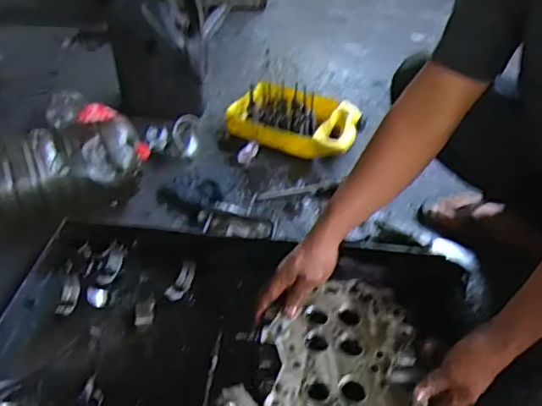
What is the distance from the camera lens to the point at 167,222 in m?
1.012

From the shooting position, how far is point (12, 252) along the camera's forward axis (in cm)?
92.9

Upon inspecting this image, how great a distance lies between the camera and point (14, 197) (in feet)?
3.071

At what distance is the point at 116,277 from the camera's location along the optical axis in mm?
892

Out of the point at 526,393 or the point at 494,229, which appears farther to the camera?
the point at 494,229

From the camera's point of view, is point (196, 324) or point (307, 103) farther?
point (307, 103)

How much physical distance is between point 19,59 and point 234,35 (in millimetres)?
725

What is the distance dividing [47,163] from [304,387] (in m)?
0.610

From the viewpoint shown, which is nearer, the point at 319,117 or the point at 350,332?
the point at 350,332

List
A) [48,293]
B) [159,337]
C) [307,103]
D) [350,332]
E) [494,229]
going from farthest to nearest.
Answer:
[307,103], [494,229], [48,293], [159,337], [350,332]

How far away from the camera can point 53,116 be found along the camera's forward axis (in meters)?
1.258

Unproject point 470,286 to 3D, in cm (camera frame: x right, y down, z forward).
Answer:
(34.7, 14.5, 91.2)

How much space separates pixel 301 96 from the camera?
123.1cm

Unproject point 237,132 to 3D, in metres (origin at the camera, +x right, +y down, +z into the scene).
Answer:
(-0.077, -0.163, 1.208)

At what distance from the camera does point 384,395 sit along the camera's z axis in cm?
61.6

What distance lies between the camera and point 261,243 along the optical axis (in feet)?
3.143

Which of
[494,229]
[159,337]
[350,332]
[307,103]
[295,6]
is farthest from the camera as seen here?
[295,6]

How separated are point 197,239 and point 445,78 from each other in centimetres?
50.2

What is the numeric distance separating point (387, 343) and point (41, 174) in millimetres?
653

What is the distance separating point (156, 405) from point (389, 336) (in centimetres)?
33.8

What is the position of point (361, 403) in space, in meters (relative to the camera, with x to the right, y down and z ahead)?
(0.105, 0.233, 0.611)

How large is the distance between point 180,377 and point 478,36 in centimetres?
62.7

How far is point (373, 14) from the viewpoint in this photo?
72.36 inches
